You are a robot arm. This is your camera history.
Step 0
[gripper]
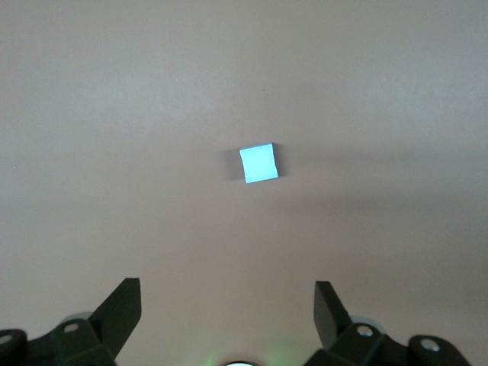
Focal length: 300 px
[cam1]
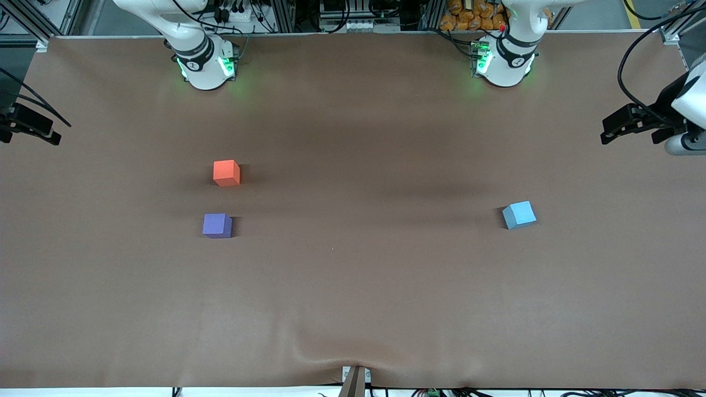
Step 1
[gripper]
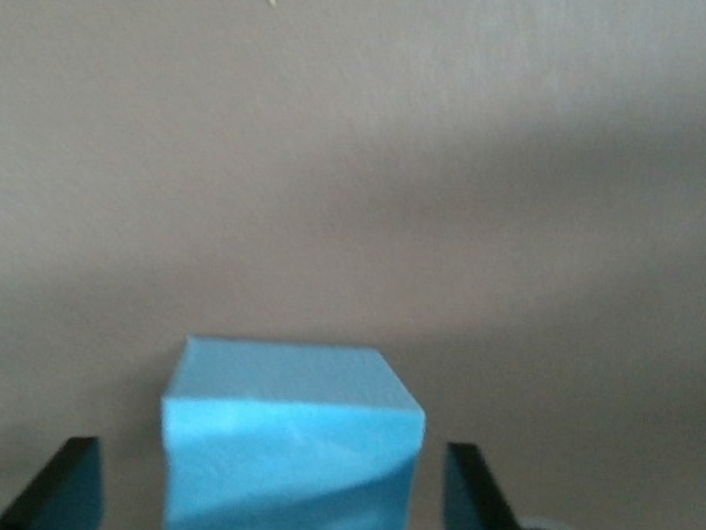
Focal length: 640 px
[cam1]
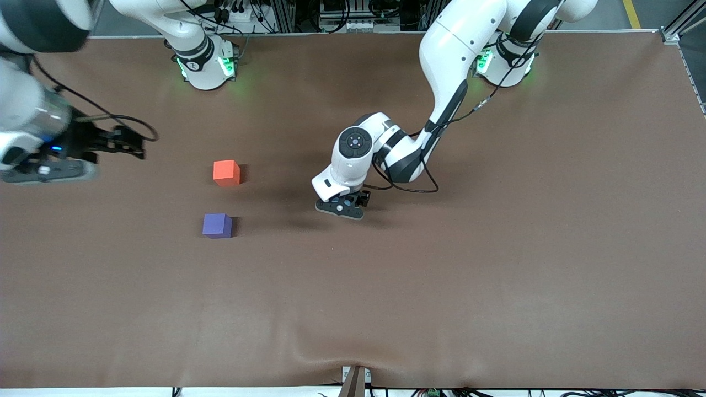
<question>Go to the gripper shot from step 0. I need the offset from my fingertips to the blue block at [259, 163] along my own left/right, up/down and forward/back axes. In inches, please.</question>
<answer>Seen from the gripper's frame, the fingertips reach the blue block at [259, 163] by moving 1.3 in to the right, 2.8 in up and 15.1 in forward.</answer>
